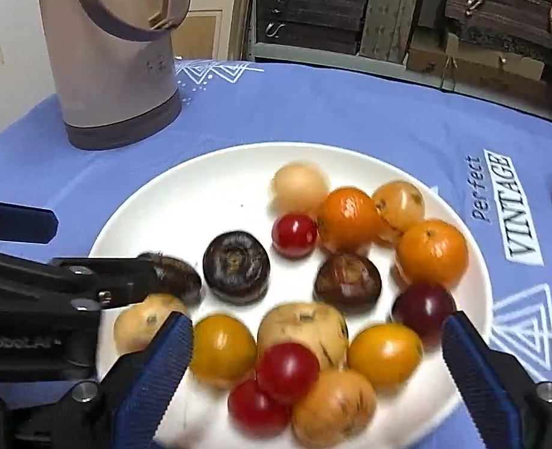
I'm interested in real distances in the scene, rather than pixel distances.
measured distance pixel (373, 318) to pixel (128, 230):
0.180 m
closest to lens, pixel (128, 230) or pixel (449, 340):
pixel (449, 340)
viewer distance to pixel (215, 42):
1.195 m
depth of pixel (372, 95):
0.459 m
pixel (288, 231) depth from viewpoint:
0.245 m
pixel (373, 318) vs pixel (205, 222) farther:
pixel (205, 222)
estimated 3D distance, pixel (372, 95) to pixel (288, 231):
0.302 m
